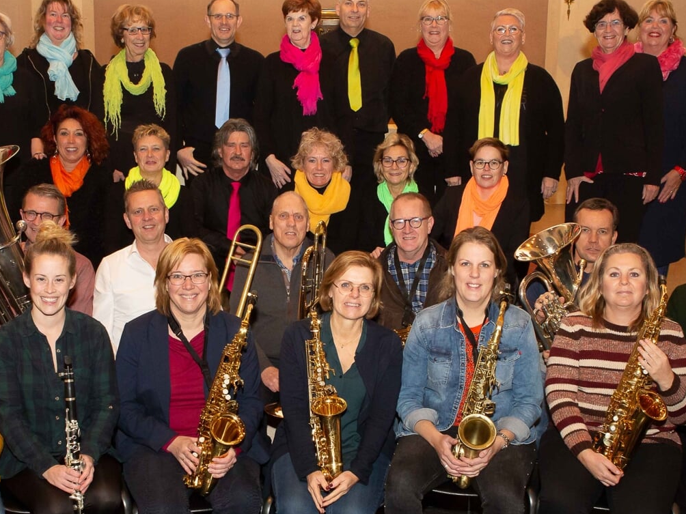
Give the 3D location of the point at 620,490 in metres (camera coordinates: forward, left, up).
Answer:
(2.96, -0.93, -0.79)

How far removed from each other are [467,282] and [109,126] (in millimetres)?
2511

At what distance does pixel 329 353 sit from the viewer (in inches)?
123

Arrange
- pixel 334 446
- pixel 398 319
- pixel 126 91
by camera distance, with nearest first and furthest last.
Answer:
pixel 334 446
pixel 398 319
pixel 126 91

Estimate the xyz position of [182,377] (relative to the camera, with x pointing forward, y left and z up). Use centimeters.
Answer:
(311, 59, -44)

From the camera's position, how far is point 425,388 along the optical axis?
3227mm

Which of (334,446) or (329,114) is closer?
(334,446)

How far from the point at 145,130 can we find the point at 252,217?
28.0 inches

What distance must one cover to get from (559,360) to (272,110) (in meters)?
2.50

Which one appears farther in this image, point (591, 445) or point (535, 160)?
point (535, 160)

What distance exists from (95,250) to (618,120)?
2956 mm

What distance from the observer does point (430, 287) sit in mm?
3861

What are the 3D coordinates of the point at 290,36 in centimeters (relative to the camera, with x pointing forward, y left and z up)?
(493, 31, 126)

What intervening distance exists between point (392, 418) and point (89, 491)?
43.1 inches

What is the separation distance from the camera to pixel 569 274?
3903 millimetres

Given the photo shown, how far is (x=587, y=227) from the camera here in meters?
3.96

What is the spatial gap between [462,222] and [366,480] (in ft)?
5.88

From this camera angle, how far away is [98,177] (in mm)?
4512

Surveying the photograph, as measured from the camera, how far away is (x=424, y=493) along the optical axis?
2978mm

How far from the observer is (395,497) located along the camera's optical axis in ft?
9.57

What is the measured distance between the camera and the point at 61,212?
397cm

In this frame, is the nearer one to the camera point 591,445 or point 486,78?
point 591,445

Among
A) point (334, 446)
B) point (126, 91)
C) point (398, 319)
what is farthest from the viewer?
point (126, 91)
